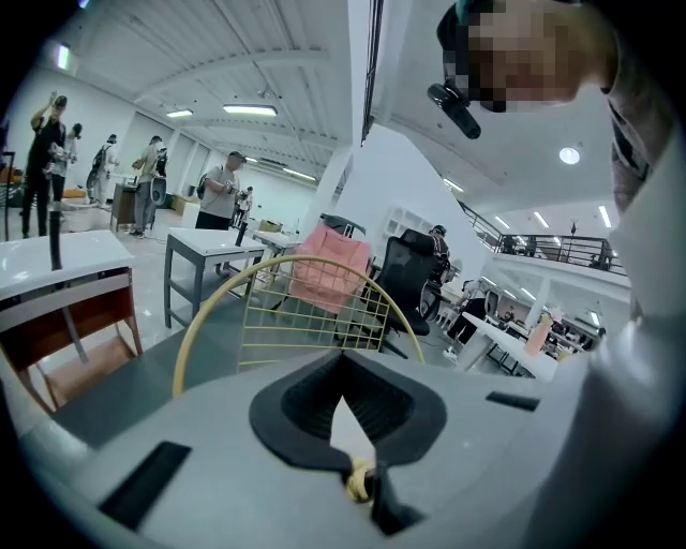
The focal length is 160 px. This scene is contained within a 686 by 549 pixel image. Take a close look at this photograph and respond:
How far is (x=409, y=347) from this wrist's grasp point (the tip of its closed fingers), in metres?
1.800

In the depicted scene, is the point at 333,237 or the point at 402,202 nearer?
the point at 333,237

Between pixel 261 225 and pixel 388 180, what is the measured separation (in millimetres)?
4664

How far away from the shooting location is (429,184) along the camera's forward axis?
3274 mm

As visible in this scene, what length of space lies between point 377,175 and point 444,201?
5.626 feet

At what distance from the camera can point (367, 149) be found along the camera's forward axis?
3213 mm

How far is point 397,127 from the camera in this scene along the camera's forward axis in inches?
208.19

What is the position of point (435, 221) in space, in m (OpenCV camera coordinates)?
(2.197, -1.153, 3.373)

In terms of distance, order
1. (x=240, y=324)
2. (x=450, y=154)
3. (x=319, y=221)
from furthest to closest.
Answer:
(x=450, y=154)
(x=319, y=221)
(x=240, y=324)

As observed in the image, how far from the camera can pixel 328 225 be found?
218.3 centimetres

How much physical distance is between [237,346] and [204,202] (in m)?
1.923

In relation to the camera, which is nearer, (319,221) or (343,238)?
(343,238)

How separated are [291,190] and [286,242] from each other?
4209 millimetres

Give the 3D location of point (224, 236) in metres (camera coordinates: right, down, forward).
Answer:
(-0.912, -0.267, 1.084)

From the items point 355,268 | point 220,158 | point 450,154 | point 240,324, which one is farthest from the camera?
point 450,154

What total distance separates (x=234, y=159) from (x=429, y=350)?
360.4 centimetres

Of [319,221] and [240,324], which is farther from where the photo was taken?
[319,221]

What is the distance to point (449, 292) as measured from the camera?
10.924 ft

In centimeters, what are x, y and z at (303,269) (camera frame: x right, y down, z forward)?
(-29.7, -0.8, 124.7)

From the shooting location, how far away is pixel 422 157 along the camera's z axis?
3.198m

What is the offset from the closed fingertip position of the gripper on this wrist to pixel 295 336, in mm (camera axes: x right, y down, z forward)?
(-381, 476, 1112)

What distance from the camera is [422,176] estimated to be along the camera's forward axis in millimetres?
3253

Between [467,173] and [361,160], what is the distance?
231.85 inches

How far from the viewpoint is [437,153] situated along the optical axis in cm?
546.1

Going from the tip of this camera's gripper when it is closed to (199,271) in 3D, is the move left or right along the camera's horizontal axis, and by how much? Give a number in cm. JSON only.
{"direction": "left", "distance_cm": 80.8}

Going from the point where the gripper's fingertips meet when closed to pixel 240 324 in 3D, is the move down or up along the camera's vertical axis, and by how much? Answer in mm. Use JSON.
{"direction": "down", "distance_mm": 347}

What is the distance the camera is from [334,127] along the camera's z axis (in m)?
2.351
